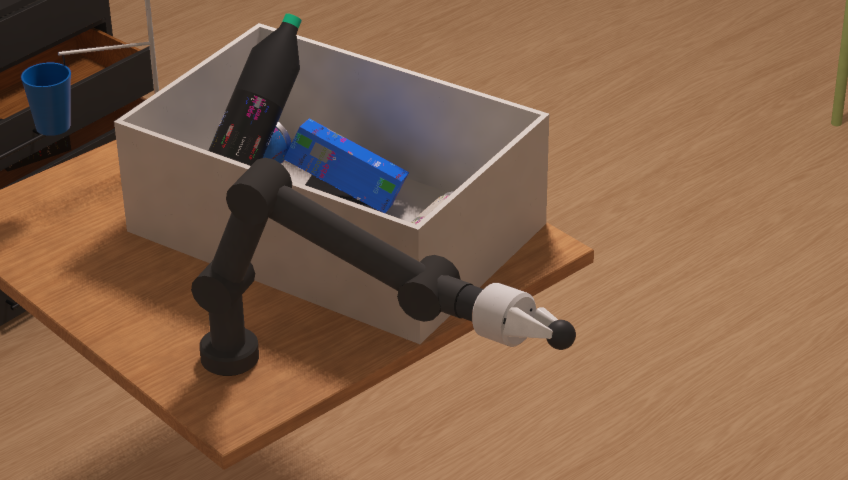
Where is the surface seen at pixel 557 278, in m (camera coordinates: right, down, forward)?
(0.223, 0.064, 3.303)

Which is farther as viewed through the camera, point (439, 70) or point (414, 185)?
point (439, 70)

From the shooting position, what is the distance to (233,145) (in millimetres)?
3249

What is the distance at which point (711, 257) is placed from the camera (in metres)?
4.661

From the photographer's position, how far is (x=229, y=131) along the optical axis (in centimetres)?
325.6

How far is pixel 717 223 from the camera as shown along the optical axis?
4.778m

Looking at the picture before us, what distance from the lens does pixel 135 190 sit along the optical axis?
333.2 cm

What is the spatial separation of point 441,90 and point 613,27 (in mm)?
2303

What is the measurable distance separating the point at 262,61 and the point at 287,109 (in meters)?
0.332

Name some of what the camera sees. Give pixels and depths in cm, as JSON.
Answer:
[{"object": "cup", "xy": [49, 97], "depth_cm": 329.9}, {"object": "box", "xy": [346, 165], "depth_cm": 337.6}]

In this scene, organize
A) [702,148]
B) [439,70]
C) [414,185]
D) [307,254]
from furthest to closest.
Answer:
[439,70] > [702,148] > [414,185] > [307,254]

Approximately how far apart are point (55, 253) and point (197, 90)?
375mm

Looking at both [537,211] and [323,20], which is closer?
[537,211]

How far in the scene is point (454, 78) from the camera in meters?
5.367

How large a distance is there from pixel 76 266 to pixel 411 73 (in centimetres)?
65.6

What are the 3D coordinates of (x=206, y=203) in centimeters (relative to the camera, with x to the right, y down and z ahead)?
(-35.7, -6.0, 324.7)

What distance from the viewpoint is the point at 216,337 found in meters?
3.050

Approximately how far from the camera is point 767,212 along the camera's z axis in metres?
4.815
